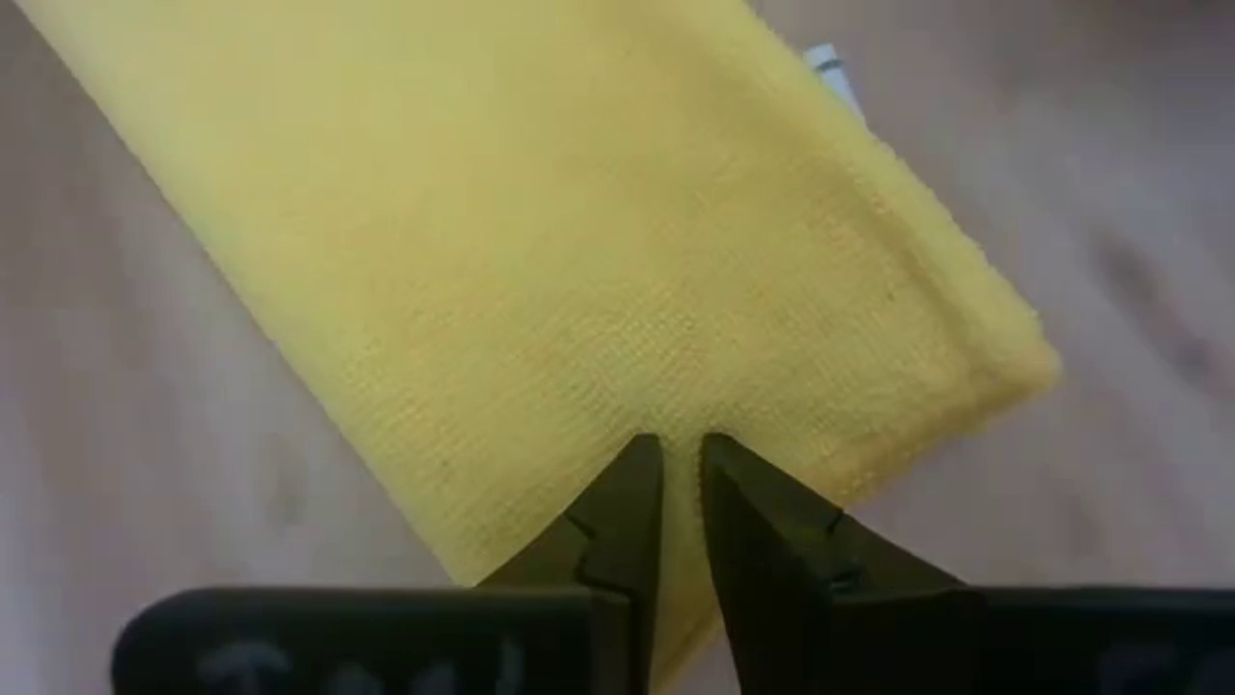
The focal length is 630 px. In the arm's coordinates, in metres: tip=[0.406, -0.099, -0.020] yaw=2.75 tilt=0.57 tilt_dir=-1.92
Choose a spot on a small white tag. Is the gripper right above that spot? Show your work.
Small white tag: pixel (826, 70)
Where the gripper would land: (681, 458)
Gap right in the picture ≈ 0.027 m
Gap up in the picture ≈ 0.071 m
Picture right, in the arm's axes = (cos(yaw), sin(yaw)) = (cos(2.75), sin(2.75)) = (-0.924, 0.382)
Picture up, in the arm's axes = (-sin(yaw), cos(yaw)) = (-0.382, -0.924)
Move = gap right * picture right + gap up * picture up = 0.027 * (-0.924, 0.382) + 0.071 * (-0.382, -0.924) = (-0.052, -0.055) m
Target = tip + move = (0.406, -0.099) + (-0.052, -0.055) = (0.354, -0.154) m
Length of the move = sqrt((-0.052)^2 + (-0.055)^2) = 0.076 m
Lined up (within 0.02 m)? 0.076 >= 0.02, so no
